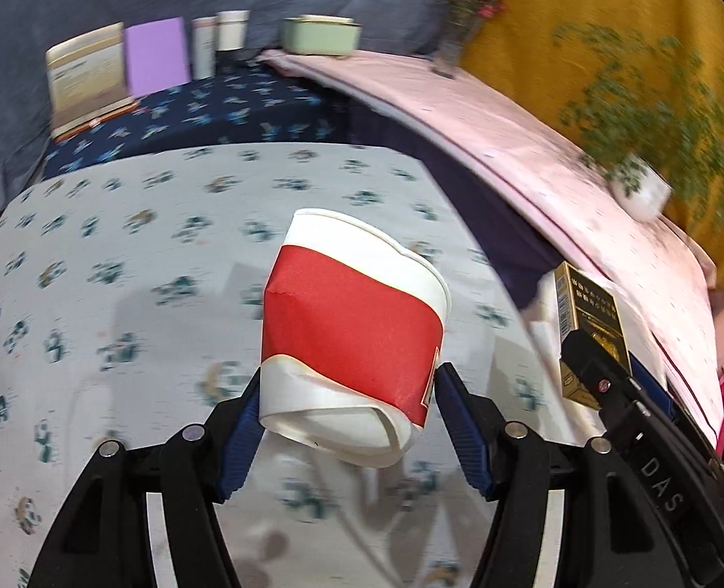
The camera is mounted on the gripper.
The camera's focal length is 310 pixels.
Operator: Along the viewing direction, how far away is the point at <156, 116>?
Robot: 45.9cm.
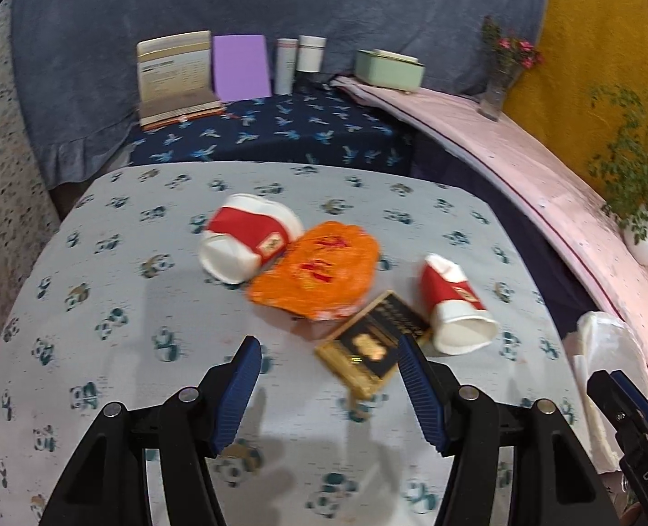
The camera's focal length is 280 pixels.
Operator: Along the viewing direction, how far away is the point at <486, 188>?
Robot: 59.0cm.
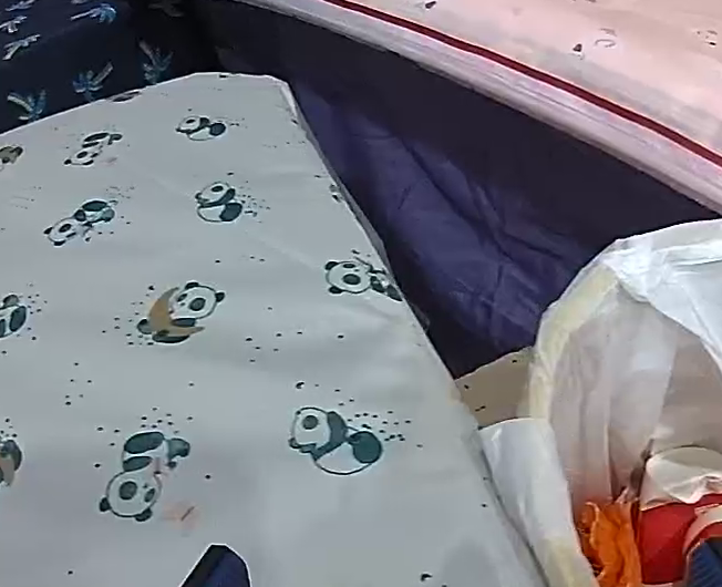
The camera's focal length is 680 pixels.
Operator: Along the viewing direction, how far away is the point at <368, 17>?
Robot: 41.8cm.
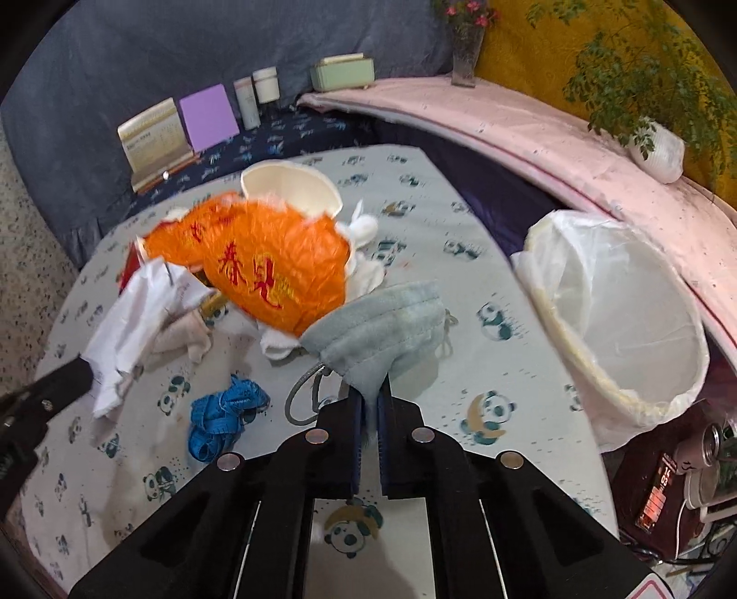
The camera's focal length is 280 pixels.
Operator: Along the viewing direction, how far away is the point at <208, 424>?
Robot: 14.6cm.
